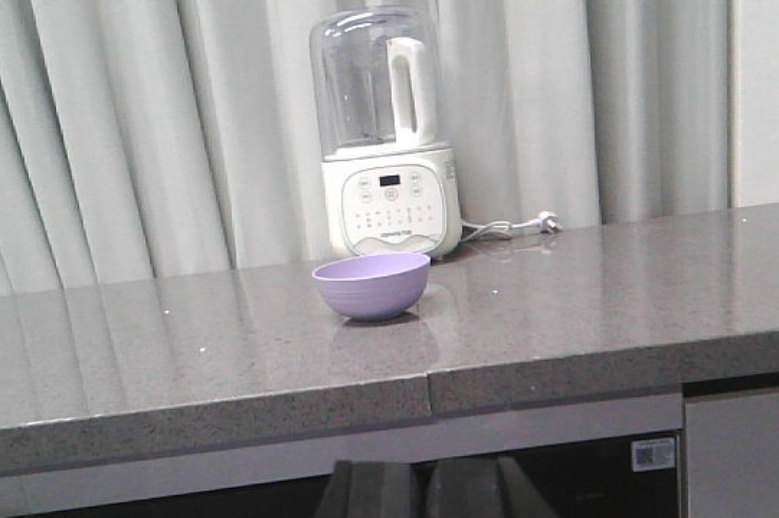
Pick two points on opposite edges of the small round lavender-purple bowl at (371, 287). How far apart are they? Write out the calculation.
Physical span ≈ 11.3 cm
Opposite edges: (320, 292), (425, 282)
Span in pixels = √((425 - 320)² + (292 - 282)²) = 105 px
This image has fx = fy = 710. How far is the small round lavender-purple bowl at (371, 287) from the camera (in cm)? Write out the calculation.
Depth = focal length × physical span / span in pixels = 710 × 11.3 / 105 = 76.4 cm
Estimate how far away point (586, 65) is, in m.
1.160
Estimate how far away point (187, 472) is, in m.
0.637
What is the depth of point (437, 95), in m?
1.037
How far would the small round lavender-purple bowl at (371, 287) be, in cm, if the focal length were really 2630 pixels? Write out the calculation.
Depth = focal length × physical span / span in pixels = 2630 × 11.3 / 105 = 283.0 cm
